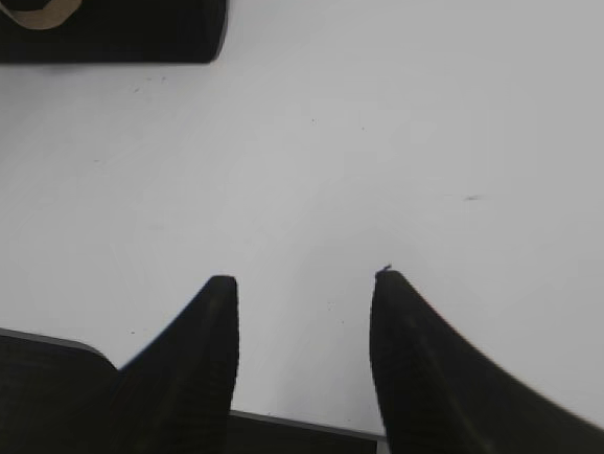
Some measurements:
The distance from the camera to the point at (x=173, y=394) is 7.3 cm.
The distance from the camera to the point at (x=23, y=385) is 30.1 cm.
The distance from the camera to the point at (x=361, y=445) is 28.7 cm.
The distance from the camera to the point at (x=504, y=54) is 46.5 cm.
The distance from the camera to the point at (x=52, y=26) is 39.7 cm.
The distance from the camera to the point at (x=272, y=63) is 45.0 cm.
